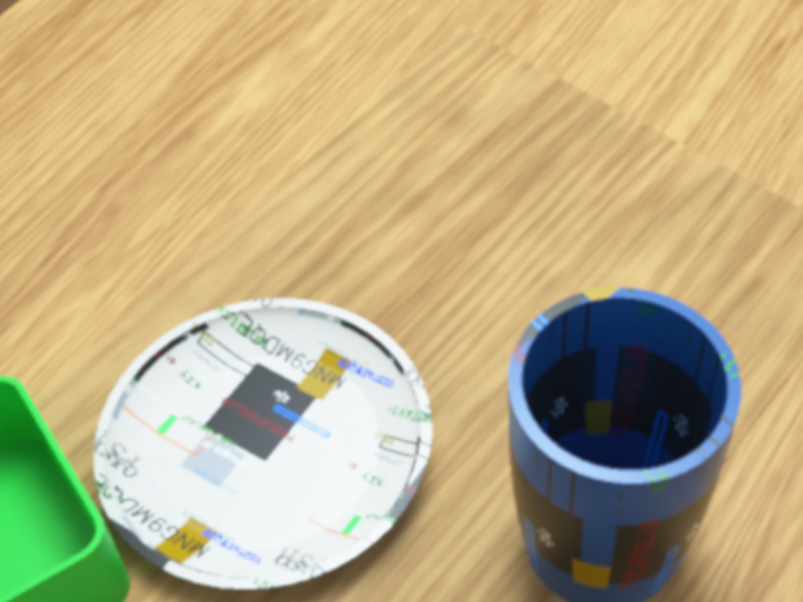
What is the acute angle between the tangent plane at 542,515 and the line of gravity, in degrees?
2 degrees.

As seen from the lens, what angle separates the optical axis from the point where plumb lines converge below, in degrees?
37 degrees.

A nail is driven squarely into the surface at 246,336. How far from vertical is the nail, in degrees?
27 degrees.

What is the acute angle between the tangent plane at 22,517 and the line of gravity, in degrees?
90 degrees.

